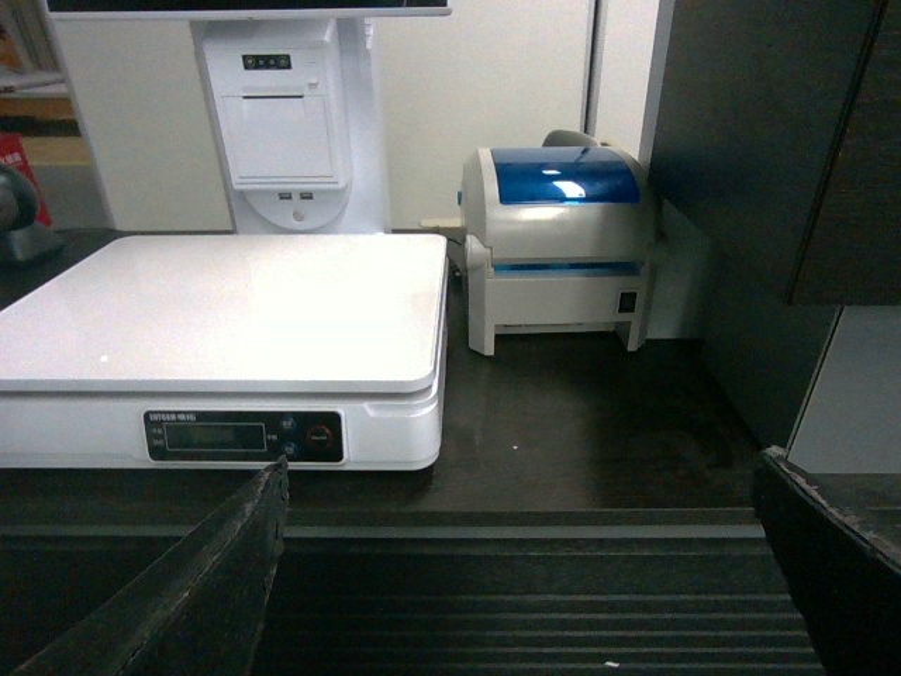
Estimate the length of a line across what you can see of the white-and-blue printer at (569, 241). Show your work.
Actual size ≈ 16.9 cm
Endpoints: (463, 245), (656, 239)
Apparent size = √((656 − 463)² + (245 − 239)²) = 193 px
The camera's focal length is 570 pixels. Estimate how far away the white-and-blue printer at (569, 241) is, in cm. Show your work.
Depth = focal length × actual size ÷ apparent size = 570 × 16.9 ÷ 193 = 49.9 cm
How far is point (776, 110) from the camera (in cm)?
28.9
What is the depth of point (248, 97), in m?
0.57
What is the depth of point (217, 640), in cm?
7.7
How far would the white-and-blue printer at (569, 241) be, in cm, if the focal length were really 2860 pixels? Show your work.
Depth = focal length × actual size ÷ apparent size = 2860 × 16.9 ÷ 193 = 250.4 cm
